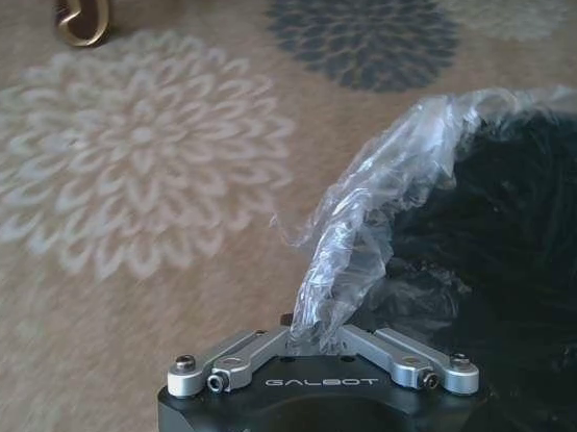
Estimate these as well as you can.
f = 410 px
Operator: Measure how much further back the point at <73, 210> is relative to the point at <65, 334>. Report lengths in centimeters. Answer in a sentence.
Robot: Measured from the camera, the point at <73, 210> sits behind the point at <65, 334> by 7.3 cm.
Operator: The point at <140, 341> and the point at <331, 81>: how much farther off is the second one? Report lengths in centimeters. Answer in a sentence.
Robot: Seen from the camera, the point at <331, 81> lies further off than the point at <140, 341> by about 23.6 cm.
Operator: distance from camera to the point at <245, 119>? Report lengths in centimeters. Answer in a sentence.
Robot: The camera sees the point at <245, 119> at a depth of 63.7 cm.
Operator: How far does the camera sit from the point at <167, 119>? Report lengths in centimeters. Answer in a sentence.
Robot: Looking through the camera, the point at <167, 119> is about 61.8 cm away.
